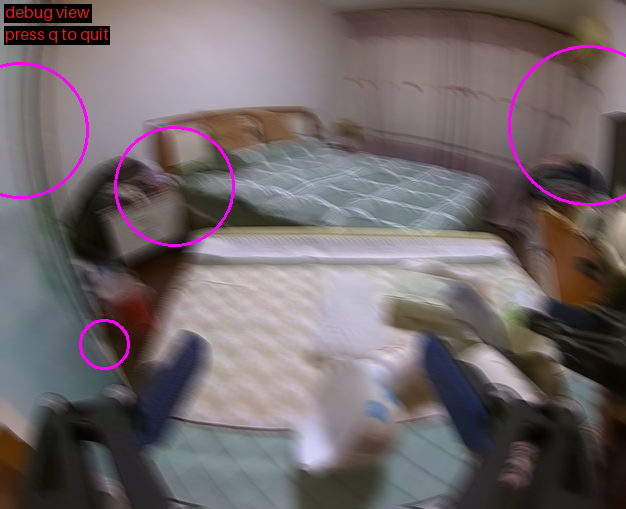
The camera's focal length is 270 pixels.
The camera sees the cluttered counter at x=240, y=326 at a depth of 33 cm.
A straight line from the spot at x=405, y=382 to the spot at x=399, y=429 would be 6 cm long.
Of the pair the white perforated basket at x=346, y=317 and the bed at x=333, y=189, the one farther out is the bed.
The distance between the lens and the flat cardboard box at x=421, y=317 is 33 cm.
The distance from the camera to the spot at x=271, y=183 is 155 cm.
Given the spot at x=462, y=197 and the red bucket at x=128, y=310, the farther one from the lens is the spot at x=462, y=197.
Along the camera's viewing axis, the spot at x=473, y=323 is 29 cm out.
